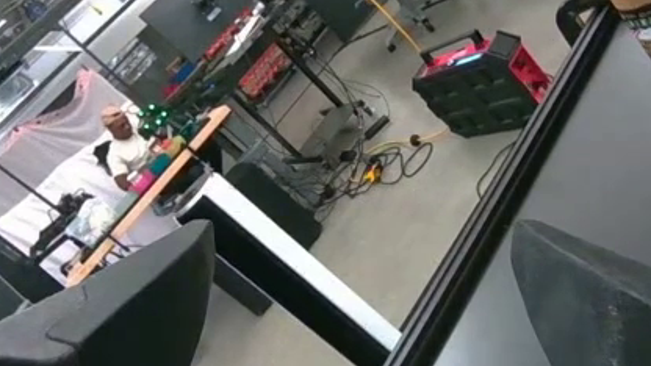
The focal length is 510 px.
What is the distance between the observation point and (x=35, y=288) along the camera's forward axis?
2.924 metres

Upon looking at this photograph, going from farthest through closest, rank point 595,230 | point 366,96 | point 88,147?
point 366,96 > point 88,147 > point 595,230

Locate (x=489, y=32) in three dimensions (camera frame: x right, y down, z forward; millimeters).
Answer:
(978, -905, 2990)

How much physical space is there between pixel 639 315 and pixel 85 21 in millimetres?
4286

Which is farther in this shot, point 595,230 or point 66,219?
point 66,219

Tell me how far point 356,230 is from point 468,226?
6.824 feet

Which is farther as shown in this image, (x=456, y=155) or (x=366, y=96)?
(x=366, y=96)

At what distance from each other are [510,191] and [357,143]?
107.30 inches

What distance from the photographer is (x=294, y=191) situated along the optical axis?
310.5 cm

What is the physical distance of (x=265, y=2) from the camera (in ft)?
10.338

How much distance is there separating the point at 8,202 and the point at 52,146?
0.458m

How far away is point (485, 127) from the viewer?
2.247 m

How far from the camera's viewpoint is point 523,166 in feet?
1.763

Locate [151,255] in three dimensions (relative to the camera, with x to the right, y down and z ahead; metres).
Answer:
(-0.029, 0.012, 0.085)

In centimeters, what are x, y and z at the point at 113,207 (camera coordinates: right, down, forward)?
(-114.9, 12.9, 273.9)

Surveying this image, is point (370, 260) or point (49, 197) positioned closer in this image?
point (370, 260)

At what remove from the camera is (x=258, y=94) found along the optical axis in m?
5.149

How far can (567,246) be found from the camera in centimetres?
9.1

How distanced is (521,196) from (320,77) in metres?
3.171

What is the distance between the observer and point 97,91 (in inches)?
139.99

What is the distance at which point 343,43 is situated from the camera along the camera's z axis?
17.025 ft

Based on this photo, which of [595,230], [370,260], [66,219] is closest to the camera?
[595,230]

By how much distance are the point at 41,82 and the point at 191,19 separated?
1.389 meters
